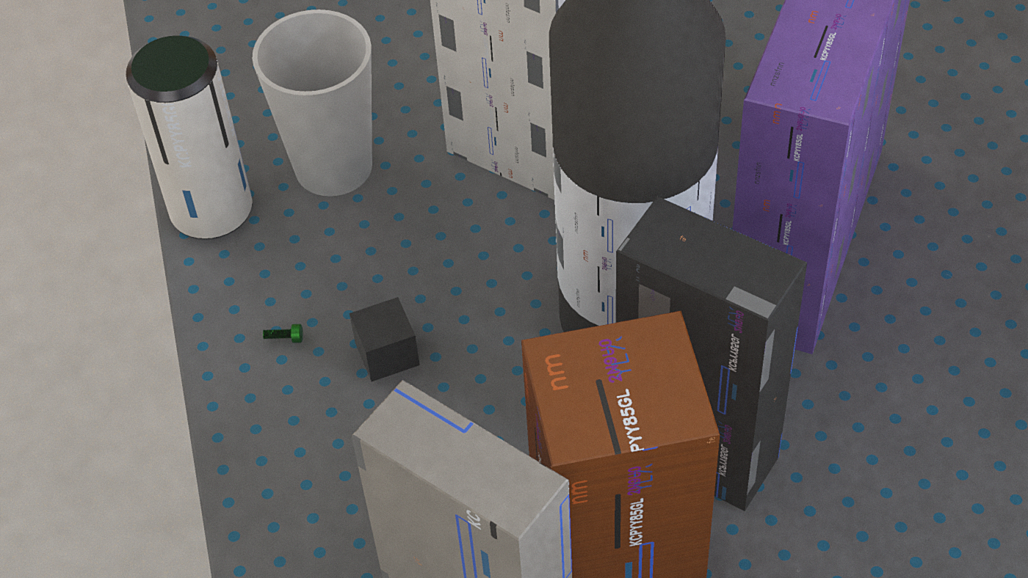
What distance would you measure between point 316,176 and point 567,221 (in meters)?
0.219

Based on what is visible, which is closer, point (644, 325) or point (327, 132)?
point (644, 325)

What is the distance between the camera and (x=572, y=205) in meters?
0.939

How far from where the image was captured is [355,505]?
98.9 centimetres

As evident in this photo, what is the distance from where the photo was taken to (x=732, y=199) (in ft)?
3.644

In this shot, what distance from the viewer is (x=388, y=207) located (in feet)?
3.671

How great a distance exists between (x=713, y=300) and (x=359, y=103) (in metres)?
0.314

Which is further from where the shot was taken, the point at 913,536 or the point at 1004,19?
the point at 1004,19

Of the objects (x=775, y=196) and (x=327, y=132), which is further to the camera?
(x=327, y=132)

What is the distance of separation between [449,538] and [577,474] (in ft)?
0.228

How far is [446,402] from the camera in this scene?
1.028 m

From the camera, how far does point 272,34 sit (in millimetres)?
1073

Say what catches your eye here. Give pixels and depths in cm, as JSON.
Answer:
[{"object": "box", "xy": [816, 136], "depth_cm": 89.2}]

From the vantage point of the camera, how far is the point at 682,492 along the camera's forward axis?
0.822 meters

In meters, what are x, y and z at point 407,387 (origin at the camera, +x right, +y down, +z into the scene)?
(-0.049, 0.046, 0.812)

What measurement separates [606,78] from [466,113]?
0.862 ft

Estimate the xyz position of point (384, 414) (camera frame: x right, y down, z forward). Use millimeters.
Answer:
(-59, 57, 803)

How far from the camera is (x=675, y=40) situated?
0.841 metres
